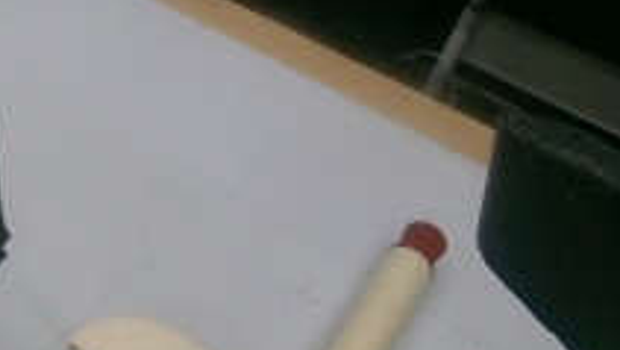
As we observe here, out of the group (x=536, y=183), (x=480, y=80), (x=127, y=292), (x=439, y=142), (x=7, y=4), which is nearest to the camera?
(x=536, y=183)

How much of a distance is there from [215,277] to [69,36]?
0.219m

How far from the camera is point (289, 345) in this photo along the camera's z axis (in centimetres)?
27.2

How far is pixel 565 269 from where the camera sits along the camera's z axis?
8.9cm

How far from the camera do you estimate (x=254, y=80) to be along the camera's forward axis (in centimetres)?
43.4

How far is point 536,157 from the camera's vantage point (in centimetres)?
9.2

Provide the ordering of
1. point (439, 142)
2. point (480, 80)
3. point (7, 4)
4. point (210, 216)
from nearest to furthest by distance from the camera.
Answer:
point (210, 216) → point (7, 4) → point (439, 142) → point (480, 80)

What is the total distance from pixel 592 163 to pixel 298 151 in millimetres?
301

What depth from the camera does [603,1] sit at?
1524 millimetres

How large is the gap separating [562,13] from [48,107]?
1.463 metres

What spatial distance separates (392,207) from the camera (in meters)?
0.370

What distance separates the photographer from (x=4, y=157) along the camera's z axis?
299 millimetres

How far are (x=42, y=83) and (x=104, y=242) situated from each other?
0.432 feet

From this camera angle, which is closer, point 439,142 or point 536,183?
point 536,183

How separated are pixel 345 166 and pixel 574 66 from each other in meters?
1.381

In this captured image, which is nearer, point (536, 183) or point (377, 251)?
point (536, 183)

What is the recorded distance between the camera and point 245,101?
0.410 m

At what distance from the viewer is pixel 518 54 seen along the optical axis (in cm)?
165.1

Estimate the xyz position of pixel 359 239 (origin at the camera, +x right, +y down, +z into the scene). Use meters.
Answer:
(0.024, 0.032, 0.340)

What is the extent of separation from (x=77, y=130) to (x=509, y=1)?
4.778 ft

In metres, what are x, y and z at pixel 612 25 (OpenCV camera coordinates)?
(0.659, -0.338, 1.541)

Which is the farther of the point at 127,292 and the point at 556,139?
the point at 127,292

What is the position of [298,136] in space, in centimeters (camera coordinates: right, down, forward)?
(-0.9, -2.4, 39.7)
